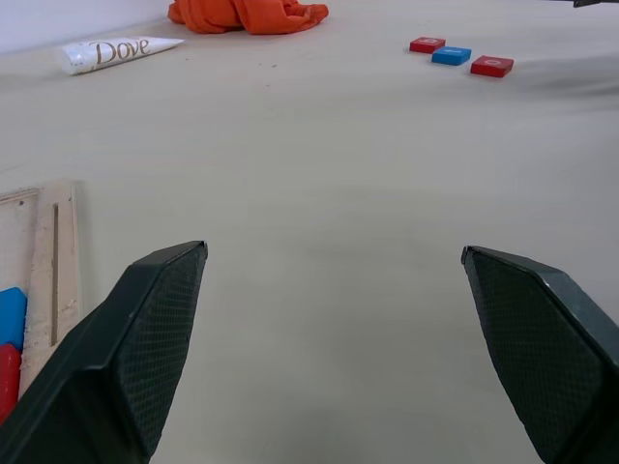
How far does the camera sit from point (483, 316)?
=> 94 mm
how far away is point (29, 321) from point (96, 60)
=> 409 mm
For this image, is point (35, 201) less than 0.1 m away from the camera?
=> no
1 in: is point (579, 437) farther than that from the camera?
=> yes
